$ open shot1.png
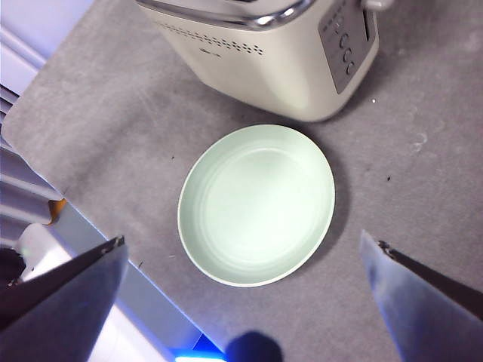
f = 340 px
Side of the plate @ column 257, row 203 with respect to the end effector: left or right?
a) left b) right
b
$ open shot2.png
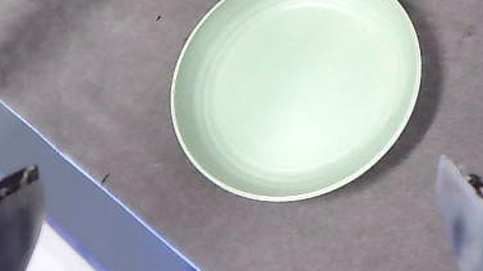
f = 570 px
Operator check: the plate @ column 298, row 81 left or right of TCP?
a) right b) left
a
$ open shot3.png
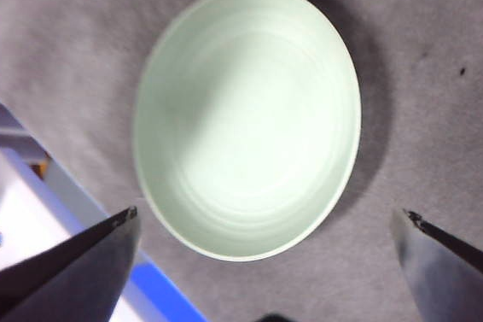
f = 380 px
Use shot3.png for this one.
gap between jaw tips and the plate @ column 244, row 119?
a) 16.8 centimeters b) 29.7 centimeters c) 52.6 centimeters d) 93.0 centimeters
a
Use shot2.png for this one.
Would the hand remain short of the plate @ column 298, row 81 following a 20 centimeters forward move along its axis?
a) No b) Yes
b
